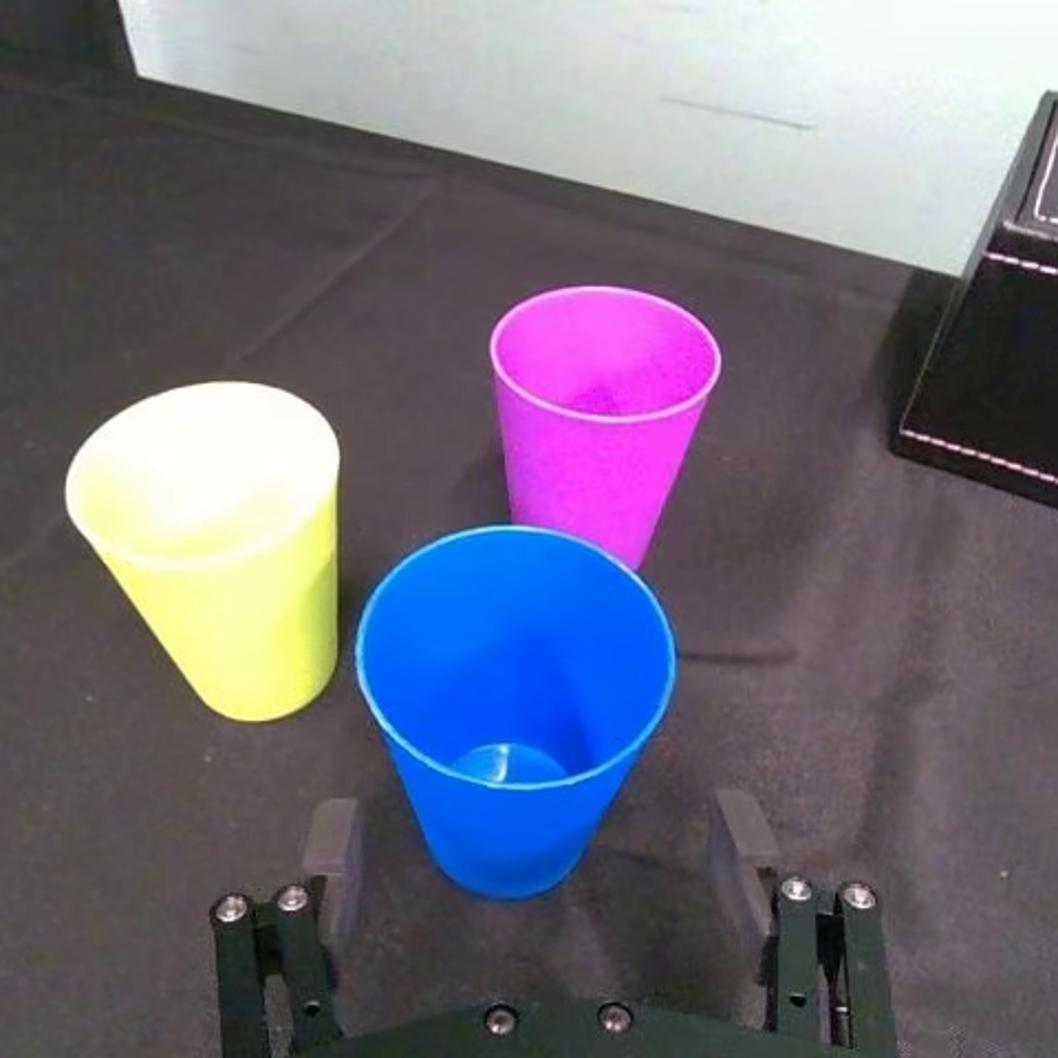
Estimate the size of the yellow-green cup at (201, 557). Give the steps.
Real size ≈ 8.5 cm
Endpoints: (200, 694), (203, 384)
Apparent size = √((203 − 200)² + (694 − 384)²) = 310 px
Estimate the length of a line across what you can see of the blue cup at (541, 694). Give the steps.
Real size ≈ 6.0 cm
Endpoints: (393, 757), (671, 639)
Apparent size = √((671 − 393)² + (757 − 639)²) = 302 px
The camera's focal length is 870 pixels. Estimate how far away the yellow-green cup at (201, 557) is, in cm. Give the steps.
Depth = focal length × real size ÷ apparent size = 870 × 8.5 ÷ 310 = 23.9 cm
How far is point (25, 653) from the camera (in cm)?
27.0
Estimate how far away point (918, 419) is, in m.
0.321
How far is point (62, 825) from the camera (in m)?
0.233
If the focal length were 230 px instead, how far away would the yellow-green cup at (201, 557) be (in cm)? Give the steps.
Depth = focal length × real size ÷ apparent size = 230 × 8.5 ÷ 310 = 6.3 cm
